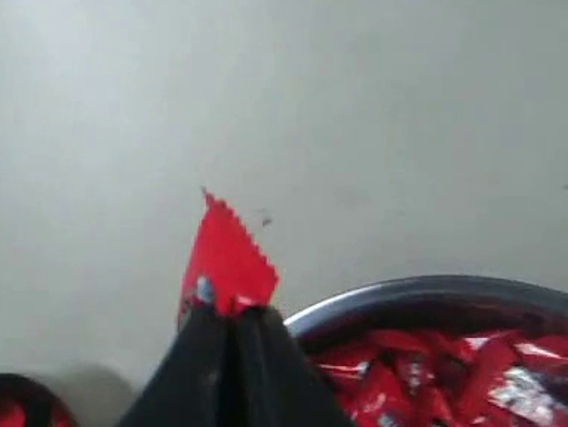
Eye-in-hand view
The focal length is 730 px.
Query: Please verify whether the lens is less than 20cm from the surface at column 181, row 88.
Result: nope
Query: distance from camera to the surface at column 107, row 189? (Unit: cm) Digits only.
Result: 34
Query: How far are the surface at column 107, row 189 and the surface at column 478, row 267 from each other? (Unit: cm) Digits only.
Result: 17
